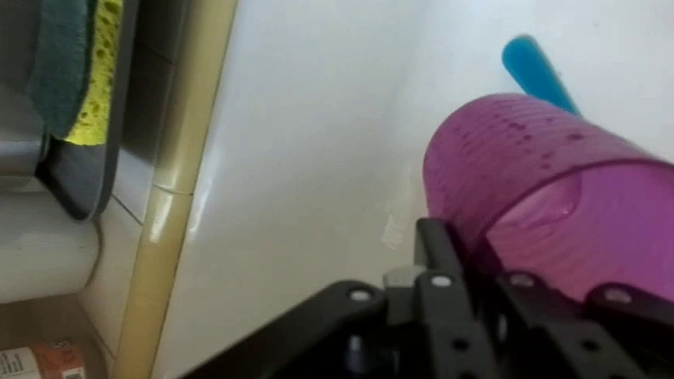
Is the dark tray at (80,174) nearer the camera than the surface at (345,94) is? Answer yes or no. Yes.
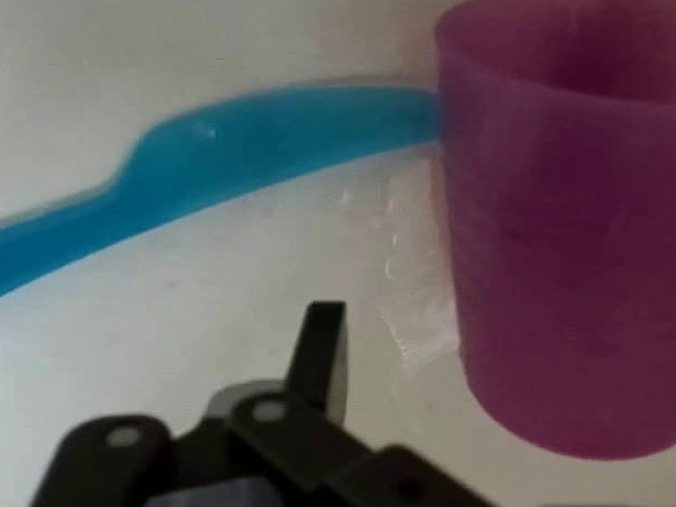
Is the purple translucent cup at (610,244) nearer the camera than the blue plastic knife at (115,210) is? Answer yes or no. Yes.
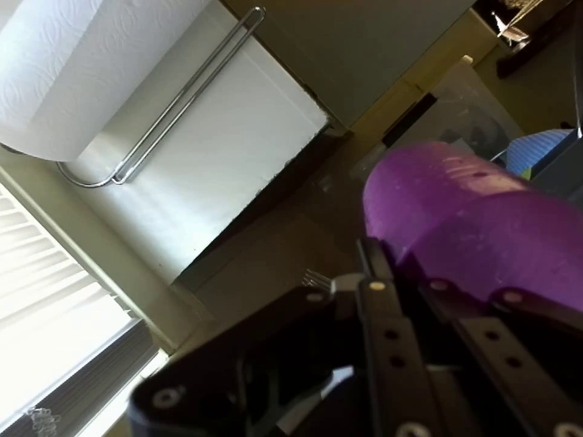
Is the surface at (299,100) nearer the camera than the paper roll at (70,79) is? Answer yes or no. No.
